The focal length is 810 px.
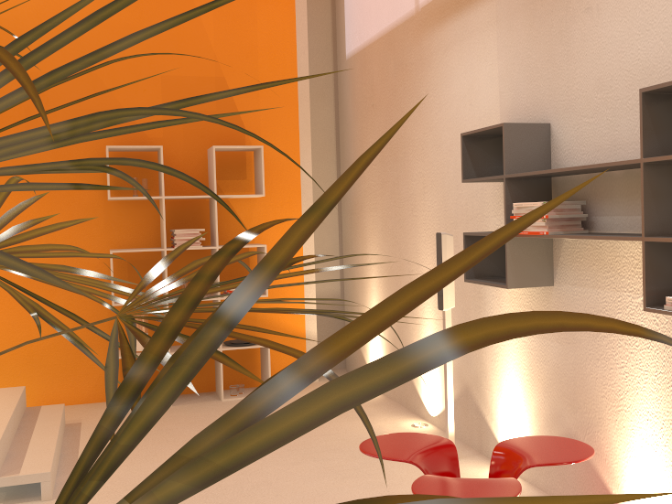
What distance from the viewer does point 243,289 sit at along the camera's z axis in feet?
2.59

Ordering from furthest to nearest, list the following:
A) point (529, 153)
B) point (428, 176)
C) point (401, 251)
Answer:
point (401, 251) > point (428, 176) > point (529, 153)

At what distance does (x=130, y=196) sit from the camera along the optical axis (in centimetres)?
657

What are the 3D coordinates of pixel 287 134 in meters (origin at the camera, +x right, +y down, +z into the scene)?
(-0.41, -1.00, 6.90)

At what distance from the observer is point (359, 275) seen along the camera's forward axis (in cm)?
694

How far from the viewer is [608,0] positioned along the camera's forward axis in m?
3.37

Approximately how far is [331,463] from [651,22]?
2.94 m

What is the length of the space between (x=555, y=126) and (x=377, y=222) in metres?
2.71

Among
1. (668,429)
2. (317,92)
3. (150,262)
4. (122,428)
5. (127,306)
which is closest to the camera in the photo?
(122,428)

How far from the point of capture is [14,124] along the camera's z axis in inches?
43.8

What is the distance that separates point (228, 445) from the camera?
67 cm

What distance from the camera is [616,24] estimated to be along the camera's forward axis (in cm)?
333

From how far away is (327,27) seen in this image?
7480 millimetres

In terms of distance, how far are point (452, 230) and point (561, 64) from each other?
4.97 ft

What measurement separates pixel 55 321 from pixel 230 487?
2.53m

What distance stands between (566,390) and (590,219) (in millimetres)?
848

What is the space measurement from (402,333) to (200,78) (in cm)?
267

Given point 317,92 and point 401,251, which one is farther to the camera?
point 317,92

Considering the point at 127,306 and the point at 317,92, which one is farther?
the point at 317,92

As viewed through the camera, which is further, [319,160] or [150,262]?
[319,160]

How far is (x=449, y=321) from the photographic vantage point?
4644mm

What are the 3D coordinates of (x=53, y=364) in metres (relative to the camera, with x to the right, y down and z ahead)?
(-2.20, 0.88, 6.46)

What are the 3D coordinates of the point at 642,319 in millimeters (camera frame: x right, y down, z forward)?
(1246, 276, 3250)
